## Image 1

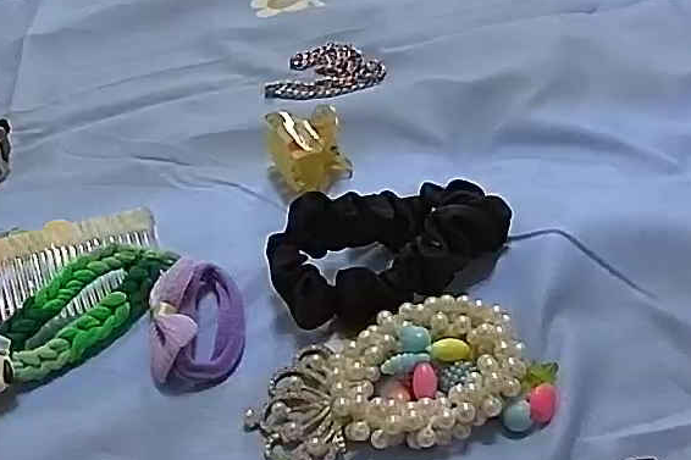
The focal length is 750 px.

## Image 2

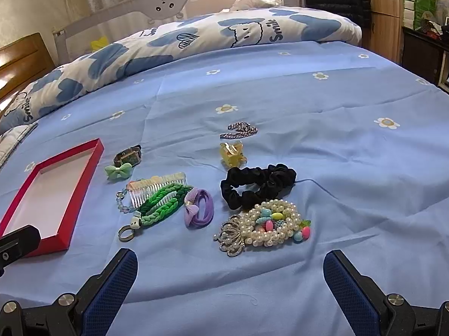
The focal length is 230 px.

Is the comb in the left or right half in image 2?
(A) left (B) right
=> (A)
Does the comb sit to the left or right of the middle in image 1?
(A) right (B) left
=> (B)
